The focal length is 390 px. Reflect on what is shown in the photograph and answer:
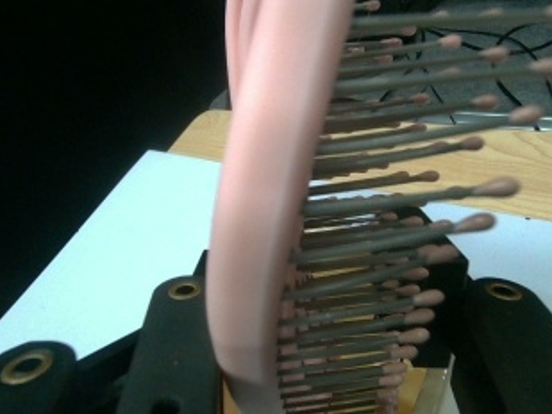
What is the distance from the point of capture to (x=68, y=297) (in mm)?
360

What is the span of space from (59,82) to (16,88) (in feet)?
0.30

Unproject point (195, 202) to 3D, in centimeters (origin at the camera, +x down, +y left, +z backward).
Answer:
(-0.4, 7.7, -37.3)

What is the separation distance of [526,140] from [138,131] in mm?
981

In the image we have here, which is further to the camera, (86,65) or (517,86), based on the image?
(517,86)

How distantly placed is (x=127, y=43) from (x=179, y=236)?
84.9cm

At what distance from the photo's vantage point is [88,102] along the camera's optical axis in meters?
0.94

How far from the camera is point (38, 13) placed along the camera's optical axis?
2.725 feet

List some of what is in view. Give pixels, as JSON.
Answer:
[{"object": "pink hairbrush", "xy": [261, 216]}]

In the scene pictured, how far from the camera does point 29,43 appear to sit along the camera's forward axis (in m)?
0.82

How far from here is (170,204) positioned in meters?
0.39

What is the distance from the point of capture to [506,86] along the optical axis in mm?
1138

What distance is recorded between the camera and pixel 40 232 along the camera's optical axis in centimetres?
89.4

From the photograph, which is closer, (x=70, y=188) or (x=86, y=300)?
(x=86, y=300)

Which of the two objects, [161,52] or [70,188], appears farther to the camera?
[161,52]

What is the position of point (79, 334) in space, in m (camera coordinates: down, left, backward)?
(0.107, 0.164, -0.324)

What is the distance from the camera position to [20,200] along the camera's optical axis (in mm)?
846

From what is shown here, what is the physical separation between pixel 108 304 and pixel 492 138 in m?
0.34
